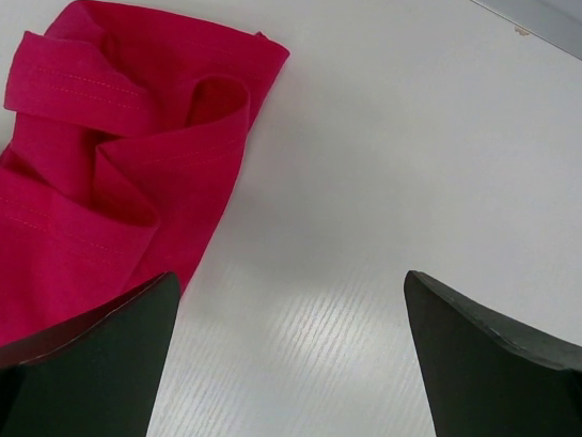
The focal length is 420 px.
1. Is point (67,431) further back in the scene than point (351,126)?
no
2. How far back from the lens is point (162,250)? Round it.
0.22 m
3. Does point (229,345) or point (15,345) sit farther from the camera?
point (229,345)
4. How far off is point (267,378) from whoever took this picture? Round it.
0.25 m
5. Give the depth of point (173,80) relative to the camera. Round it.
0.23 m
